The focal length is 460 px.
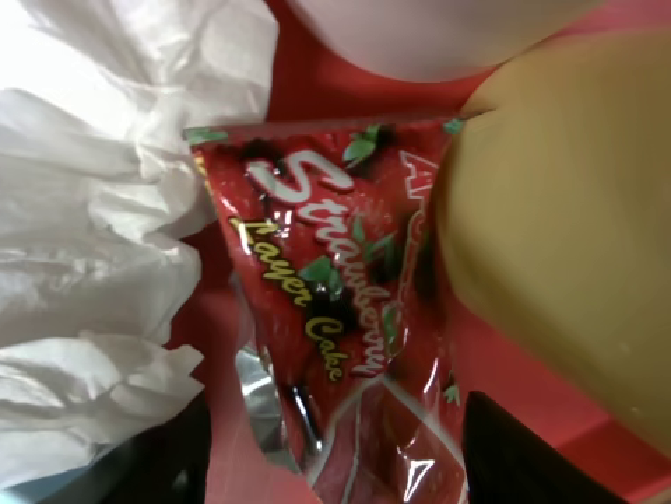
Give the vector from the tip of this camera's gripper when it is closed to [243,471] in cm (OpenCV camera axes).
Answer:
(-2.7, 3.0, 3.6)

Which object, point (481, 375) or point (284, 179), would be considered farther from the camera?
point (481, 375)

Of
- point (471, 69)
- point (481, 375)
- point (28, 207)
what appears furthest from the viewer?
point (481, 375)

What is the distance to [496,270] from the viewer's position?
8.4 centimetres

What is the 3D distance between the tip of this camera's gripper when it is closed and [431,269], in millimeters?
38

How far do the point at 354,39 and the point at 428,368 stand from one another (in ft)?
0.24

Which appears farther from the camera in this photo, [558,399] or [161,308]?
[558,399]

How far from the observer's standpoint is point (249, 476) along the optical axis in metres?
0.13

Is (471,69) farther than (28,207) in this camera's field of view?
Yes

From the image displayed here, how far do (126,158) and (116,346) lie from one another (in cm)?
3.1

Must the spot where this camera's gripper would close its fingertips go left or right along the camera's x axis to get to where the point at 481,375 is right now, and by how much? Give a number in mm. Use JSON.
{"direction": "right", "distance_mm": 41}

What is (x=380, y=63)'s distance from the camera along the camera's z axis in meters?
0.10

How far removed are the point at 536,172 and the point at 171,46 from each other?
0.219 feet

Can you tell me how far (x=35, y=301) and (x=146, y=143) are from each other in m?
0.03

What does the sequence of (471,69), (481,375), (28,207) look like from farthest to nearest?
(481,375), (471,69), (28,207)

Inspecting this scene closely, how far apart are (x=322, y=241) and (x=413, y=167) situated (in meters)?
0.02

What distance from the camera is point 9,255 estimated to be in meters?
0.07

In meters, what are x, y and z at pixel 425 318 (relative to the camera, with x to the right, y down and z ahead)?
(0.020, 0.015, 0.102)

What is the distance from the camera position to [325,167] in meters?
0.08

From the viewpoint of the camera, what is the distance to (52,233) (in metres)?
0.07

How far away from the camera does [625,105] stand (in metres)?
0.07

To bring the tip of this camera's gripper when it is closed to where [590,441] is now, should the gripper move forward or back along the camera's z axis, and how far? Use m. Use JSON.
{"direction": "forward", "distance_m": 0.040}

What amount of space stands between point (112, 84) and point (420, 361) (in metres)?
0.08

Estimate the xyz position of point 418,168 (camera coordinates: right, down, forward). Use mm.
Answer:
(16, -16, 85)

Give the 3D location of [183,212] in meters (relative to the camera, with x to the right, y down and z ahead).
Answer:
(-0.026, -0.007, 0.079)

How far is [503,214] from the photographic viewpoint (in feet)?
0.27

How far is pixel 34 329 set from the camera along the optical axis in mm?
71
